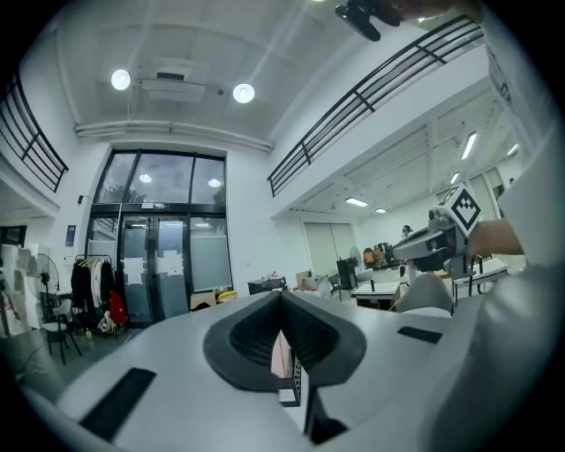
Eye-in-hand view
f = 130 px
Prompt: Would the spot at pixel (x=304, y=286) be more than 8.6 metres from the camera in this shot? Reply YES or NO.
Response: NO

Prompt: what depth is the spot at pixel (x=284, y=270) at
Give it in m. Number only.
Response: 3.49

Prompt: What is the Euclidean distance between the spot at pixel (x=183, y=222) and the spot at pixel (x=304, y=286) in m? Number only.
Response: 3.59

